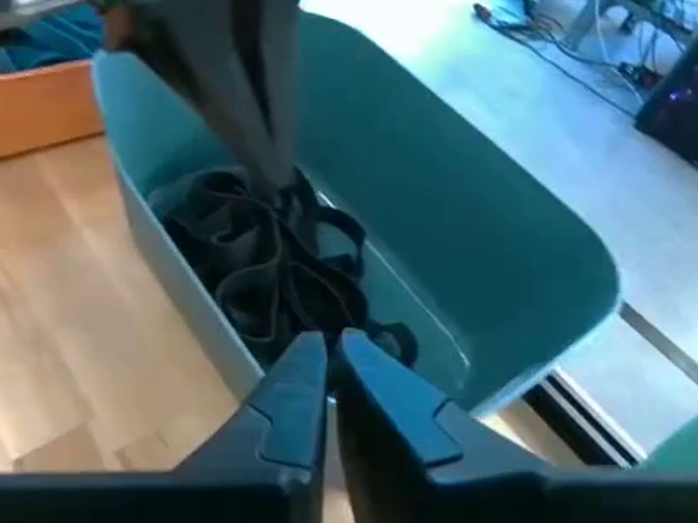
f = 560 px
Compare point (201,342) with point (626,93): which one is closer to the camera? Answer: Point (201,342).
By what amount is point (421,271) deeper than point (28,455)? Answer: 13.7 centimetres.
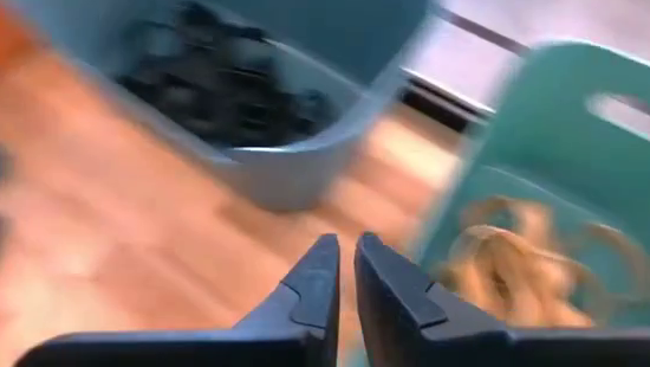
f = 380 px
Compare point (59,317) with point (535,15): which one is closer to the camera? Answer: Point (59,317).
